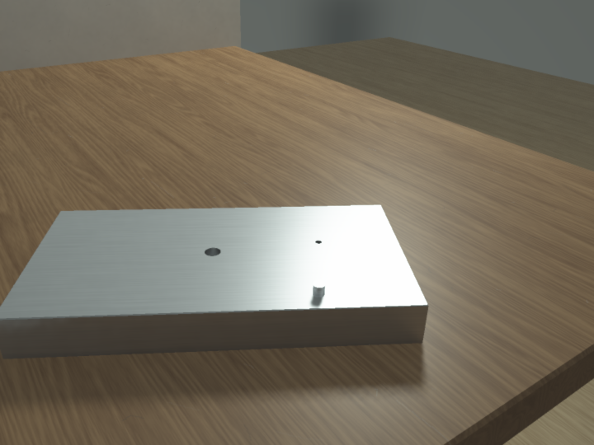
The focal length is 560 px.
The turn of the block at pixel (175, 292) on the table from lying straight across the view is 5°.
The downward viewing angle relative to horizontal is 28°.
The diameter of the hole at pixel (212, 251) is 0.9 cm.
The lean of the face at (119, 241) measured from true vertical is 90°.
